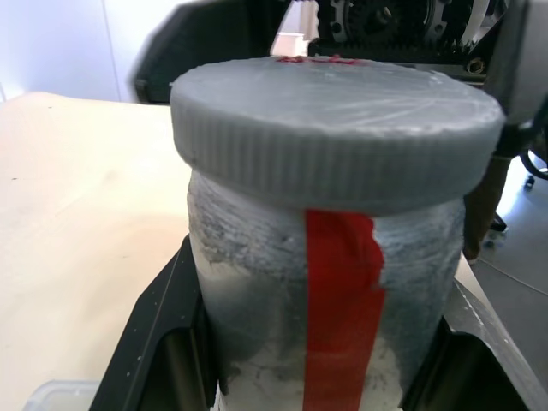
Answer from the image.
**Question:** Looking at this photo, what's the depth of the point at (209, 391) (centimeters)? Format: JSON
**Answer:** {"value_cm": 6.6}

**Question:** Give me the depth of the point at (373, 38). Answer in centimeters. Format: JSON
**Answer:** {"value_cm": 11.7}

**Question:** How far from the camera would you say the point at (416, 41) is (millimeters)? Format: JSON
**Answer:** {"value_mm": 114}

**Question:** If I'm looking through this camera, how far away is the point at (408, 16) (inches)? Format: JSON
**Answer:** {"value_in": 4.4}

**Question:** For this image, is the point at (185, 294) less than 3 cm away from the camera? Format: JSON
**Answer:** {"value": false}

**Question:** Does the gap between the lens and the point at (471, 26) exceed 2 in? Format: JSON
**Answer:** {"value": true}

